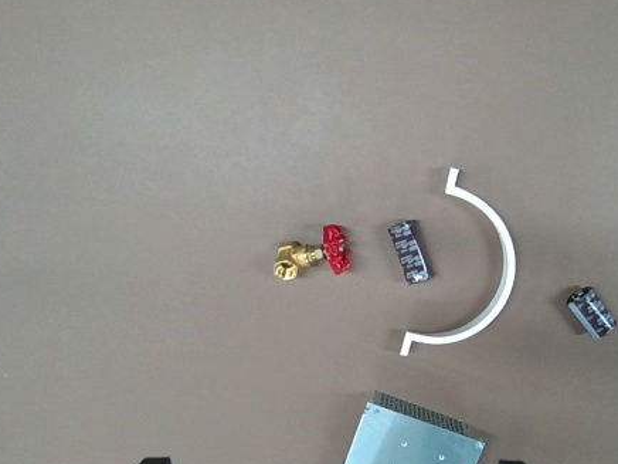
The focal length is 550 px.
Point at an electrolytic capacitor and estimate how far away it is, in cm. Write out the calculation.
Position in the image: (586, 304)
Edges: (576, 291), (606, 333)
Size in the image = √((606 − 576)² + (333 − 291)²) = 52 px
Real size ≈ 5.2 cm
Distance = focal length × real size / size in the image = 550 × 5.2 / 52 = 55.0 cm
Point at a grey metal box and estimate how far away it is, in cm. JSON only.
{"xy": [413, 457], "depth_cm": 58.0}
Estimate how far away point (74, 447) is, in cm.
64.1
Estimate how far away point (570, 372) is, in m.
0.591
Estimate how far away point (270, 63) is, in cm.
55.3
